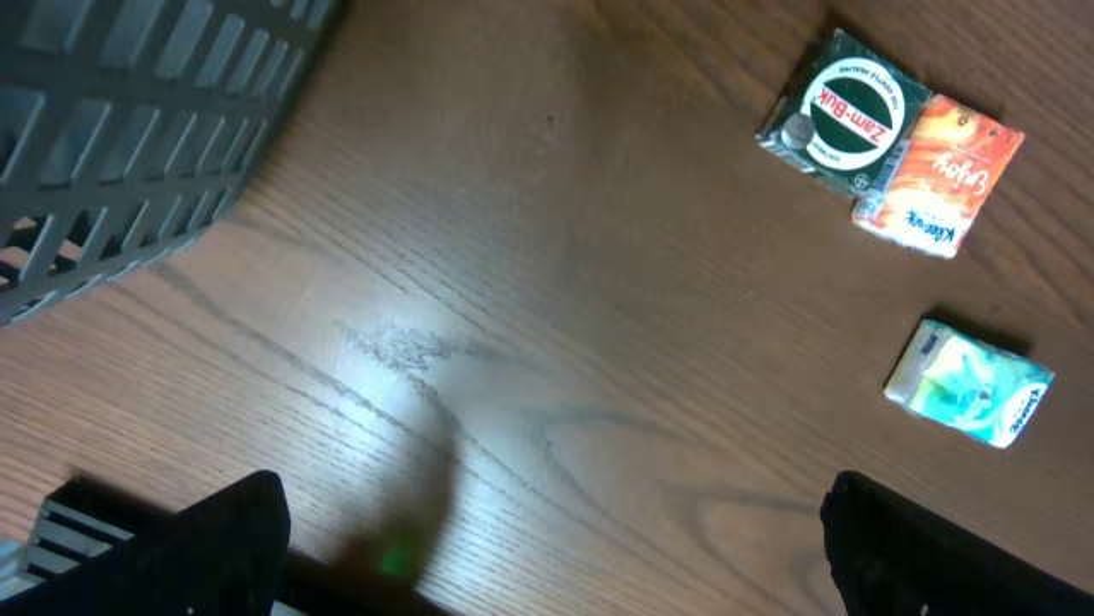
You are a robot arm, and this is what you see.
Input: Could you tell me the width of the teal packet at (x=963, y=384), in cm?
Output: roughly 5.1cm
